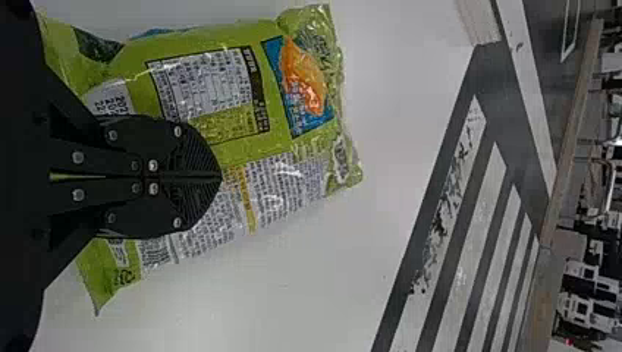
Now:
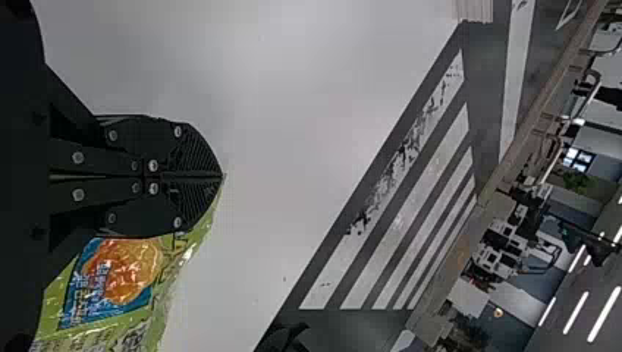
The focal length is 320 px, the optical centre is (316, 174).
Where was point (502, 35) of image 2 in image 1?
[510, 76]
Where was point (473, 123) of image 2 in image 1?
[508, 161]
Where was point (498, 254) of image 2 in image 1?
[588, 303]
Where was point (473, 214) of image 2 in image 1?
[540, 260]
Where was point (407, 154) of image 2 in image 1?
[450, 201]
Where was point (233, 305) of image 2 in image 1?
[348, 296]
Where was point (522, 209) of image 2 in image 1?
[597, 244]
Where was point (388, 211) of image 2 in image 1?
[447, 264]
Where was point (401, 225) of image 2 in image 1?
[464, 278]
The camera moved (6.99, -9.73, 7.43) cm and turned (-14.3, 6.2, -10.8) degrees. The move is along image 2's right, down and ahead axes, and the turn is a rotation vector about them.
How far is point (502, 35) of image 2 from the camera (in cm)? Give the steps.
Match in image 1: (510, 76)
Lens distortion: small
Without the rotation = (510, 76) rotated by (14.3, -6.2, 10.8) degrees = (504, 28)
Parallax in y = 28 - 35 = -7 px, too small to triangulate
Depth by eye ≈ 297.1 cm
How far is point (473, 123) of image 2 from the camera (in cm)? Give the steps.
Match in image 1: (508, 161)
Lens distortion: small
Without the rotation = (508, 161) rotated by (14.3, -6.2, 10.8) degrees = (475, 115)
Parallax in y = 115 - 123 = -8 px, too small to triangulate
Depth by eye ≈ 345.9 cm
